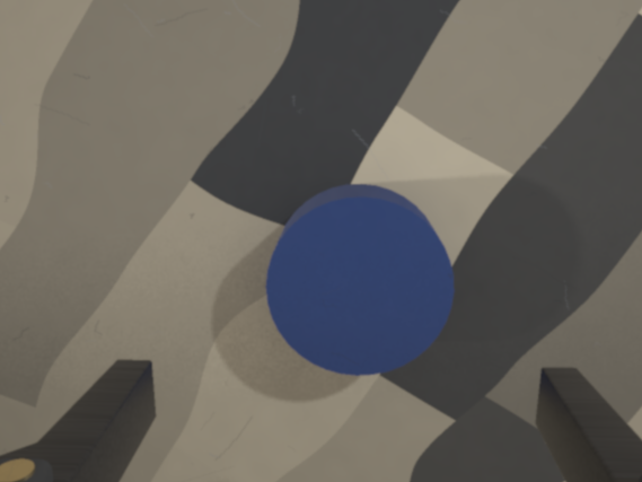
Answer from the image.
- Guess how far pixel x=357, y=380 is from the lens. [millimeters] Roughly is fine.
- approx. 204 millimeters
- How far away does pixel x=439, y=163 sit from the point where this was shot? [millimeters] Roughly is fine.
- approx. 186 millimeters
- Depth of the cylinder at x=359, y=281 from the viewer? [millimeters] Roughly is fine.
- approx. 172 millimeters
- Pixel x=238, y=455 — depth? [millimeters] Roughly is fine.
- approx. 213 millimeters
